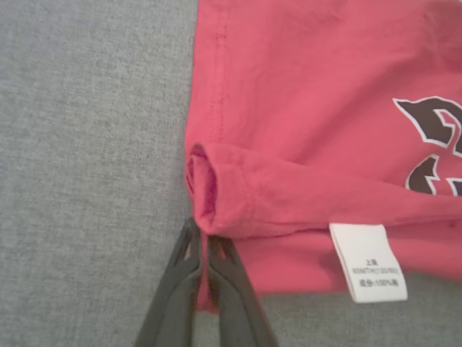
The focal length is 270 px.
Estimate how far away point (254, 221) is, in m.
0.11
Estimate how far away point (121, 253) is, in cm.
11.0
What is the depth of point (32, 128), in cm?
11.2
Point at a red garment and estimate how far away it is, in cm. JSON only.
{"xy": [370, 114], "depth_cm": 15.1}
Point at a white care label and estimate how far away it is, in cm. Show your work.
Location: (368, 260)
Edges: (357, 224), (382, 301)
Span in the image = √((382 - 357)² + (301 - 224)²) = 81 px
Physical span ≈ 3.3 cm
Depth = focal length · physical span / span in the image = 270 · 3.3 / 81 = 11.0 cm
